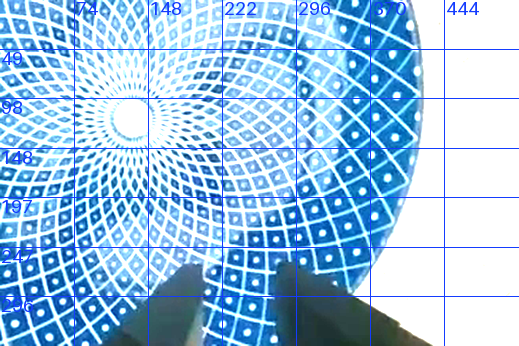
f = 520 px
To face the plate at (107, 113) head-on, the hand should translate 3.9 cm to the left and 1.7 cm up.
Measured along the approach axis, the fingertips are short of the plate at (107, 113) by 9.1 cm.
